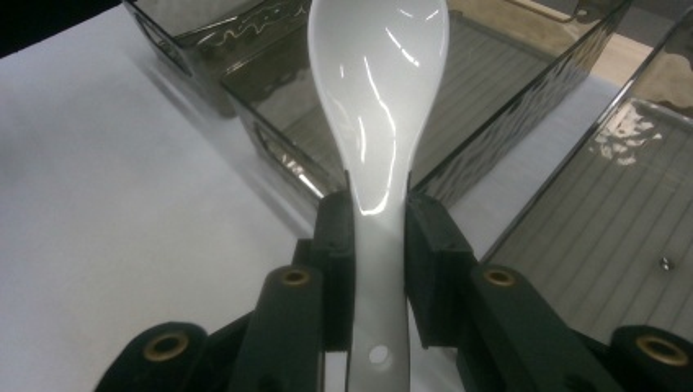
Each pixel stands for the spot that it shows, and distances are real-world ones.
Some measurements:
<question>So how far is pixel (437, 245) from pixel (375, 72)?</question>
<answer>Approx. 4.6 centimeters.</answer>
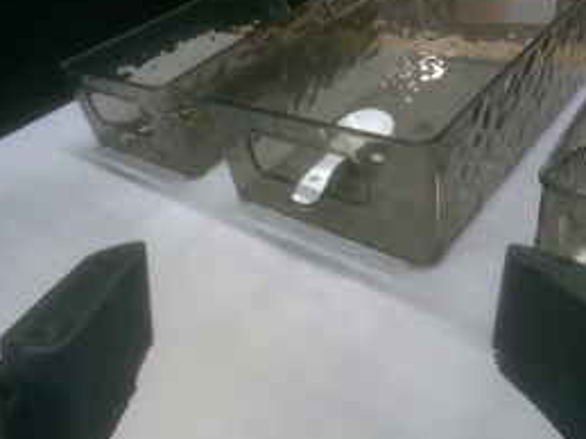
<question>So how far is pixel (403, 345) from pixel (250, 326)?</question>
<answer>Approx. 7.8 centimeters.</answer>
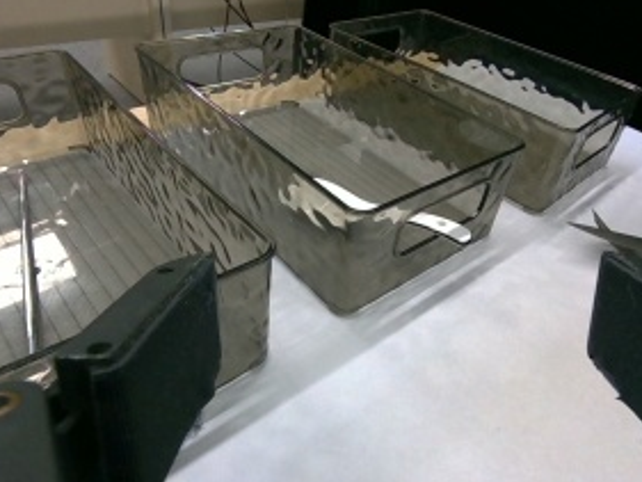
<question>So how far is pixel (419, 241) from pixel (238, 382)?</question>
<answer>Approx. 15.0 centimeters.</answer>
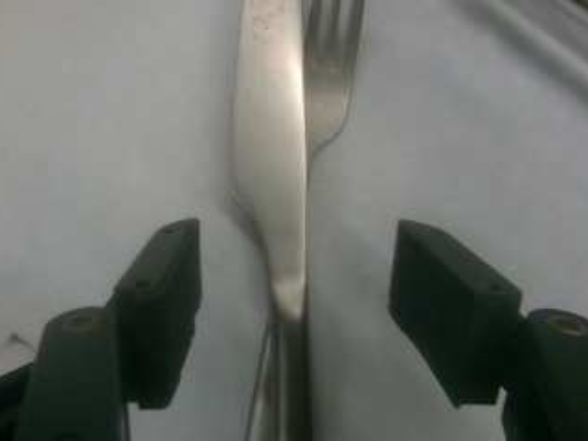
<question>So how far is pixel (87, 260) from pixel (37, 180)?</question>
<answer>Approx. 3.1 centimeters.</answer>
